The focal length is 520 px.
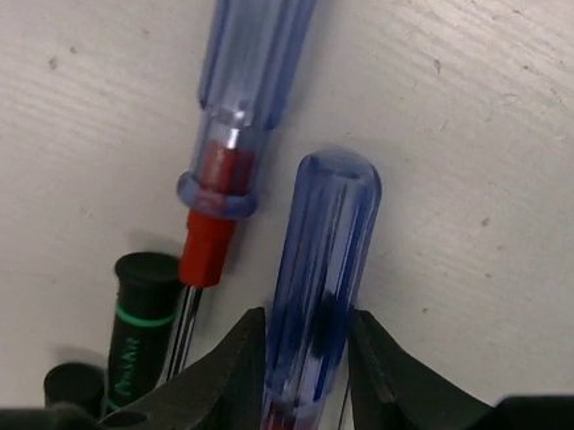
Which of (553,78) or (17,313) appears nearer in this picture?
(553,78)

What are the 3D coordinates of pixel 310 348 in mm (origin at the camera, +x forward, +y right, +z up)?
(137, 6, -36)

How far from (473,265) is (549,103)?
0.153ft

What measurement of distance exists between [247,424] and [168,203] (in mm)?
65

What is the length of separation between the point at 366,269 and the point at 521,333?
0.168 ft

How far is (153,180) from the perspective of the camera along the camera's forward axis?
14.0 centimetres

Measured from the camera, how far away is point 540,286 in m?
0.143

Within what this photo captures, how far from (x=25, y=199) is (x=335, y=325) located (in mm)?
91

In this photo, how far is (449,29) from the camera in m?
0.122

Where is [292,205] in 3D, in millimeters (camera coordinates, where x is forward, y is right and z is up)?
(132, 1, 2)

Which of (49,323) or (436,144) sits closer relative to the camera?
(436,144)

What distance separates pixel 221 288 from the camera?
149 mm

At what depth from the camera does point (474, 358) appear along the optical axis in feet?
0.500

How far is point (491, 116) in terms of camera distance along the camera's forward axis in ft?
0.421

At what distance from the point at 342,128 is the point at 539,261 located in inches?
2.62

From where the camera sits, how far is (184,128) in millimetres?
135

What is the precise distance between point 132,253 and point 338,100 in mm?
69

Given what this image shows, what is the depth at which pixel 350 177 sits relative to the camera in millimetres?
124

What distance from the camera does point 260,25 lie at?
0.116 meters

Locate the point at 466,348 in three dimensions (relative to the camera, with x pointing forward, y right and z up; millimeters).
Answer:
(152, 54, -40)

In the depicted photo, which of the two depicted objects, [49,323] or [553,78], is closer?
[553,78]
